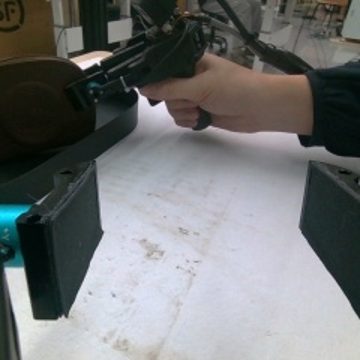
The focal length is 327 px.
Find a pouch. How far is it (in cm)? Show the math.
Location: (27, 108)
Edges: (16, 57), (40, 150)
Size in the image = sqrt((40 - 16)**2 + (150 - 57)**2) = 96 px
True size ~ 8.2 cm
Depth = focal length * true size / size in the image = 327 * 8.2 / 96 = 27.9 cm
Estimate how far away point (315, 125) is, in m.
0.327
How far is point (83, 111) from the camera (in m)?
0.307
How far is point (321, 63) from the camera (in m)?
2.703
